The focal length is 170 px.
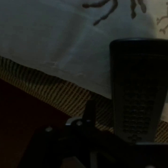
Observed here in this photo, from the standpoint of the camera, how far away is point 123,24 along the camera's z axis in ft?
0.46

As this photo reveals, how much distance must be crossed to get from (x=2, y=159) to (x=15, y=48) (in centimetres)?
37.8

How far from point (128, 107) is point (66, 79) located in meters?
0.07

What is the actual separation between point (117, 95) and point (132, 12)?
74 millimetres

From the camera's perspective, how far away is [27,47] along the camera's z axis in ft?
0.49

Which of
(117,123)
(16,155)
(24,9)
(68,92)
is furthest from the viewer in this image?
(16,155)

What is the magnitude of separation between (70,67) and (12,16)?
0.187 ft

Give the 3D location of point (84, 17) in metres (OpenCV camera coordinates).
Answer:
(0.000, -0.054, 0.140)

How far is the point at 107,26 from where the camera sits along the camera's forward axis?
0.465ft

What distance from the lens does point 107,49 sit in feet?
0.48

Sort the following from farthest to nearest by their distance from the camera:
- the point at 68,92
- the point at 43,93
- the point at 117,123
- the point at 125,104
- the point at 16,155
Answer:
1. the point at 16,155
2. the point at 43,93
3. the point at 68,92
4. the point at 117,123
5. the point at 125,104

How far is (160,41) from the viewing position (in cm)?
11.8

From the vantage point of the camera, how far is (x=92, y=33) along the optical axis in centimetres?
14.3

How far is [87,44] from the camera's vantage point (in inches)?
5.76

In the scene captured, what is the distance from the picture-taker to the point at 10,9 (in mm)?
138

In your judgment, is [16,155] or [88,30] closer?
[88,30]

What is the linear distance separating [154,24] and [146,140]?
0.419 ft

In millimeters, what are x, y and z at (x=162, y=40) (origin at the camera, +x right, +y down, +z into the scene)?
(57, -32, 118)

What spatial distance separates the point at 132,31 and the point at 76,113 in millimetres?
166

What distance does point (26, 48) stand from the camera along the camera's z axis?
0.495ft

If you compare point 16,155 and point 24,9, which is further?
point 16,155

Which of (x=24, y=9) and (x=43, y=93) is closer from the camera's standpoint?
(x=24, y=9)

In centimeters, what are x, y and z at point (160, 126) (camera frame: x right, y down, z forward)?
(10.7, 6.0, 22.6)
